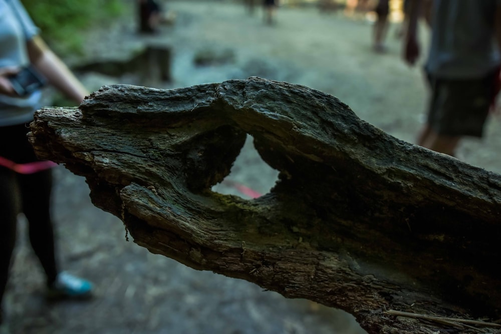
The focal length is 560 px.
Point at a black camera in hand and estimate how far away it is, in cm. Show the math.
Position in the image: (27, 81)
Endpoints: (11, 84), (44, 77)
Apparent size = sqrt((44 - 11)^2 + (84 - 77)^2) = 34 px
True size ≈ 14.0 cm
Distance from the camera = focal length * true size / apparent size = 560 * 14.0 / 34 = 230.6 cm
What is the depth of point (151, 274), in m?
3.234
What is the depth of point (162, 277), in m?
3.213
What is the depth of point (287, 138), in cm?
176.9
